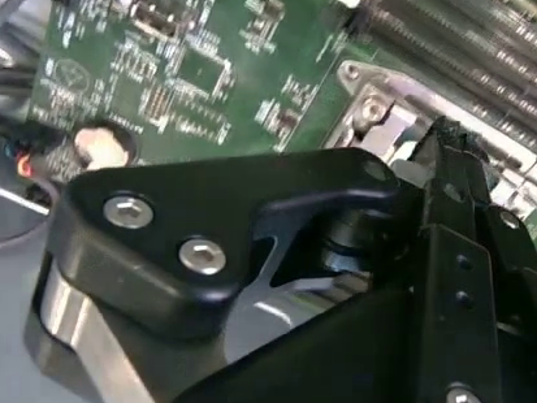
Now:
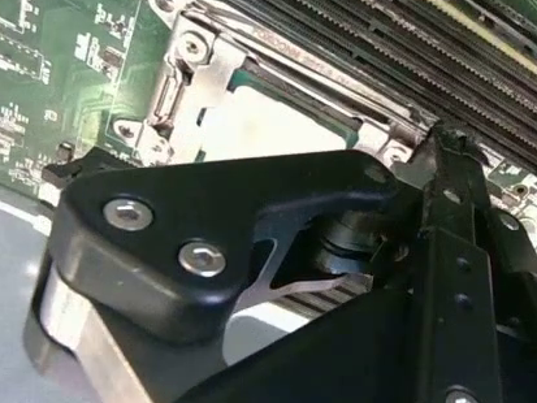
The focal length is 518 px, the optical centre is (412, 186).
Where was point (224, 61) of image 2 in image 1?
[396, 122]
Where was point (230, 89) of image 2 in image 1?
[397, 144]
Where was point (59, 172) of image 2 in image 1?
hidden
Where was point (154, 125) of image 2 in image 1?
hidden
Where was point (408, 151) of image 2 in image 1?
out of view
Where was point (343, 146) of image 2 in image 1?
hidden
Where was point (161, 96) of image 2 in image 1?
hidden
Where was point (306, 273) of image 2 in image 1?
on the gripper
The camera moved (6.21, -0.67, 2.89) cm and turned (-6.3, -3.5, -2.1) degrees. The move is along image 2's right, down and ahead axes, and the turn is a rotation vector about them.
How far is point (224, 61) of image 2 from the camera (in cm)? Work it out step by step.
In image 1: (396, 122)
Lens distortion: small
Corrected for the turn = (396, 122) rotated by (6.3, 3.5, 2.1) degrees = (431, 63)
Disparity in x = 431 - 224 = 207 px
Pixels from centre = 431 - 412 = 19 px
Depth = (focal length * move right - pixels from centre * move ahead) / disparity = (518 * 6.21 - 19 * 2.89) / 207 = (3216.78 - 54.91) / 207 = 3161.87 / 207 = 15.3 cm
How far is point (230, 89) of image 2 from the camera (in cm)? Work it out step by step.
In image 1: (397, 144)
Lens distortion: small
Corrected for the turn = (397, 144) rotated by (6.3, 3.5, 2.1) degrees = (431, 86)
Disparity in x = 431 - 230 = 201 px
Pixels from centre = 431 - 412 = 19 px
Depth = (focal length * move right - pixels from centre * move ahead) / disparity = (518 * 6.21 - 19 * 2.89) / 201 = (3216.78 - 54.91) / 201 = 3161.87 / 201 = 15.7 cm
